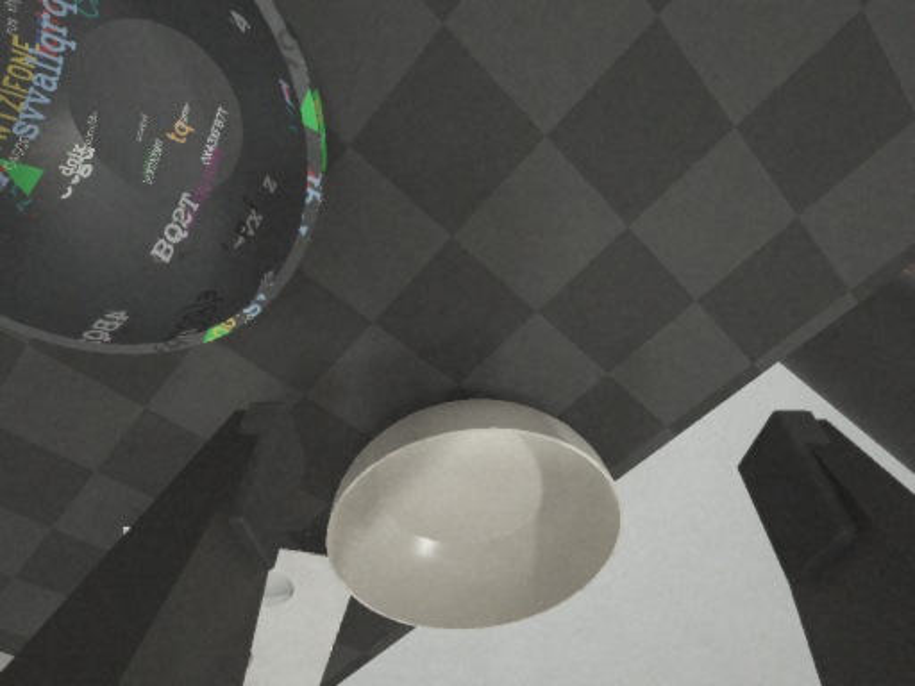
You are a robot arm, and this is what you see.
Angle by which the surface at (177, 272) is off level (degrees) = 53 deg
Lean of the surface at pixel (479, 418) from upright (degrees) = 3 deg
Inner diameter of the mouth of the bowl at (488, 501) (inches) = 3.6 inches
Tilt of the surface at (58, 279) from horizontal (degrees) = 70 deg
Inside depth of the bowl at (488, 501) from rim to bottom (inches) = 1.1 inches
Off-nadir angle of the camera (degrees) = 30 deg
